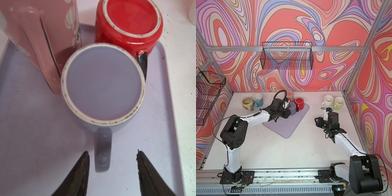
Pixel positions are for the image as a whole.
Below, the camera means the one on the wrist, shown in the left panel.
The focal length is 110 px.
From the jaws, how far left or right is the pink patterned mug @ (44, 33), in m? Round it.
left 0.06 m
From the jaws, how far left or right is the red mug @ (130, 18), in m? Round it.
right 0.02 m
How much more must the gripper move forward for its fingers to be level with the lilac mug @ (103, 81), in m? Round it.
0.03 m
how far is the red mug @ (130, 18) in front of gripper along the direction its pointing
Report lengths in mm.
88 mm
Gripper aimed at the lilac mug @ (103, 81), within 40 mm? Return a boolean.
false
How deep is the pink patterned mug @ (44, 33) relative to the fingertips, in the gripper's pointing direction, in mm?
51 mm
